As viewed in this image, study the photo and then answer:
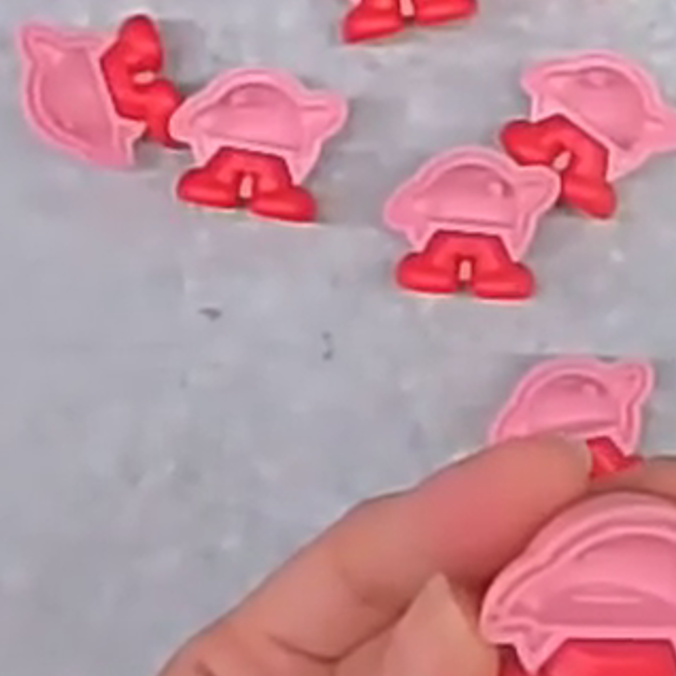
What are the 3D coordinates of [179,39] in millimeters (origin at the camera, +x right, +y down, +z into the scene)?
(-37, -71, 399)

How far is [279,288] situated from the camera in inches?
15.41

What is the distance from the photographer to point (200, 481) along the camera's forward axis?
0.390 metres

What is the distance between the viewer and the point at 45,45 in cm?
39.0

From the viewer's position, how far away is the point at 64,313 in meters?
0.397

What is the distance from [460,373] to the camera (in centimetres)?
38.5

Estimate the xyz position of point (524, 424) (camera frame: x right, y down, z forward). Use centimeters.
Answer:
(4.2, 1.9, 36.9)

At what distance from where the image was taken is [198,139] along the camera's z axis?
385 mm

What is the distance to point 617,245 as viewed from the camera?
38.5 centimetres

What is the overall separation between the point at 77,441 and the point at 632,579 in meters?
0.202

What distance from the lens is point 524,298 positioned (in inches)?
15.14

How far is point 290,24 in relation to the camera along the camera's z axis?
0.399 metres

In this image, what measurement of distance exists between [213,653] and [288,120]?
0.166m

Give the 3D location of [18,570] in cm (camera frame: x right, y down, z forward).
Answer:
(-7.4, 5.4, 39.2)
